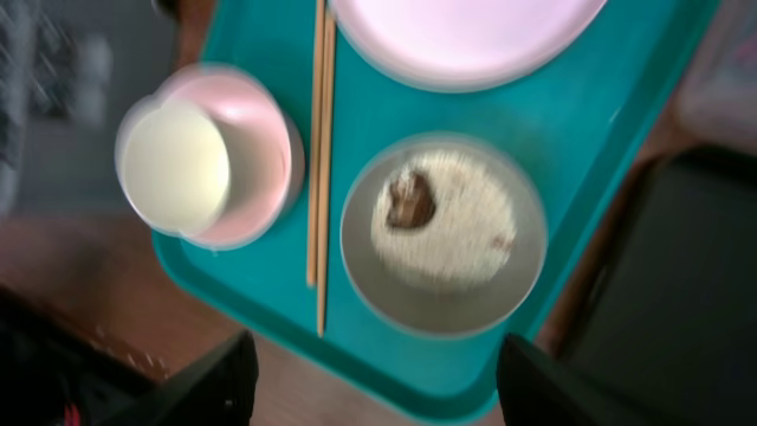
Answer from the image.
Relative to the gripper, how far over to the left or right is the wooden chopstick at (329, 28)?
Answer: 3.4 centimetres left
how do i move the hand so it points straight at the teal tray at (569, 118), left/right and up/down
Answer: 12.2 centimetres right, 2.4 centimetres up
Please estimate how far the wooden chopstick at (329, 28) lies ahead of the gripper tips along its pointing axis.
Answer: 22.5 centimetres
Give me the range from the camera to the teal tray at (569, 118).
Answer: 24.1 centimetres
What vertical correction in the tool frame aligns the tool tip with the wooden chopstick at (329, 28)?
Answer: 7.6 centimetres up
